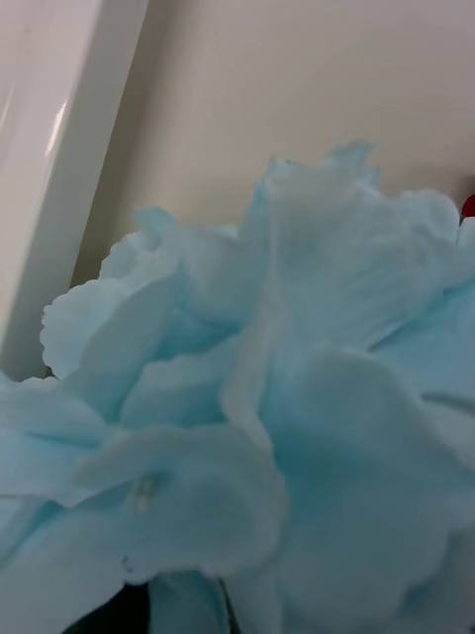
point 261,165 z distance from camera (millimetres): 141
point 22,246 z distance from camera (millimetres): 106
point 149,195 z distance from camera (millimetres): 138
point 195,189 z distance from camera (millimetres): 139
